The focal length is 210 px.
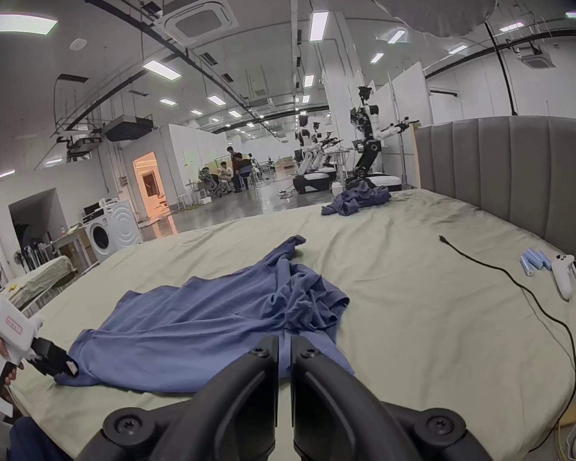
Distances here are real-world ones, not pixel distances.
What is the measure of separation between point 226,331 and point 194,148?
8592mm

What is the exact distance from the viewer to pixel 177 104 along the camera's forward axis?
22.268 ft

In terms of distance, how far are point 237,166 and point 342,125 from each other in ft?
12.029

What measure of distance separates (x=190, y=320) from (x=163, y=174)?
8.155 meters

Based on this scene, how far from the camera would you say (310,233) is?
2.487 feet

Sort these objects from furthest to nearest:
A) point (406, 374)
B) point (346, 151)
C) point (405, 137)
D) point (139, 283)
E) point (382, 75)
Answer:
point (382, 75), point (346, 151), point (405, 137), point (139, 283), point (406, 374)

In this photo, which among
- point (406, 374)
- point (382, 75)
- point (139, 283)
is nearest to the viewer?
point (406, 374)

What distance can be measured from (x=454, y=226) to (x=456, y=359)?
0.514 m

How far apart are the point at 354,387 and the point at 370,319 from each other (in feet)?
0.956

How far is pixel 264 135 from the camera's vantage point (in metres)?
7.741

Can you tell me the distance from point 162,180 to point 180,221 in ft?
10.962

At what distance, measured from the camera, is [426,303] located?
12.31 inches

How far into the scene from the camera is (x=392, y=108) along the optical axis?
9.922 feet

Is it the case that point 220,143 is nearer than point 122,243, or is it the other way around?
point 122,243

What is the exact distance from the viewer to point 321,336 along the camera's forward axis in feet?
0.948

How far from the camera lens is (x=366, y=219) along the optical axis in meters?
0.789

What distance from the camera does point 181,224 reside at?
14.461 feet

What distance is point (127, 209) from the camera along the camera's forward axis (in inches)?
103.16

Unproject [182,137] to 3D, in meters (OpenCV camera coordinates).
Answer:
(-3.850, -3.499, 6.918)

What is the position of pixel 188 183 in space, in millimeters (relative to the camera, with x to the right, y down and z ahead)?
(-3570, -1742, 7121)

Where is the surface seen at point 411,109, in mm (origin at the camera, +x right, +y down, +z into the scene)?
(1738, -1758, 2442)

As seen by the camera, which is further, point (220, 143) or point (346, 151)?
point (220, 143)
